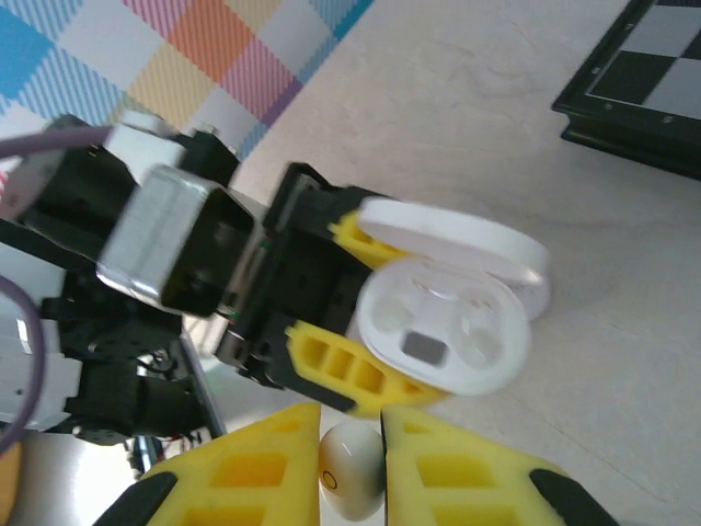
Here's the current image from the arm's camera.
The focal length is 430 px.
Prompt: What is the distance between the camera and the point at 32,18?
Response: 47.9cm

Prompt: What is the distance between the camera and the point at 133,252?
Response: 12.4cm

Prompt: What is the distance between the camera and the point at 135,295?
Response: 12.5cm

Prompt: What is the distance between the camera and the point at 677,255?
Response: 28.7cm

